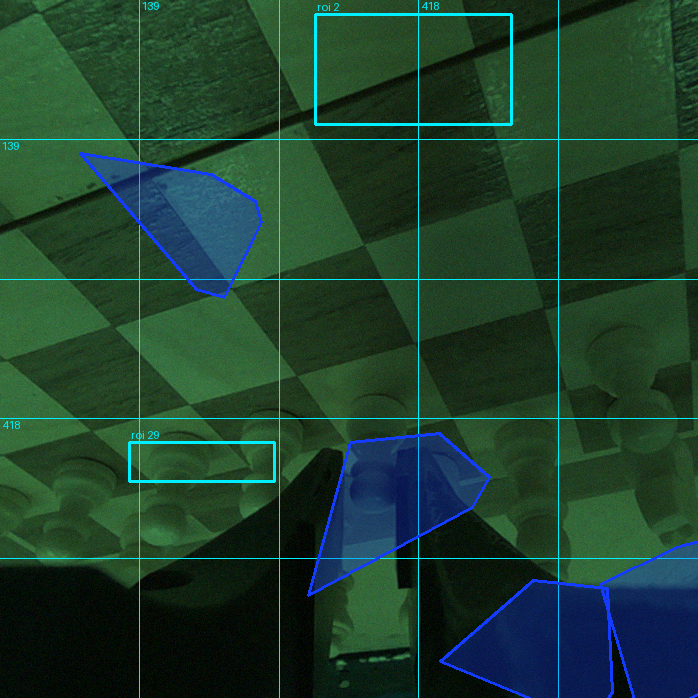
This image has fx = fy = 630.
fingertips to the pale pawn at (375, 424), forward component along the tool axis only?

1.2 centimeters

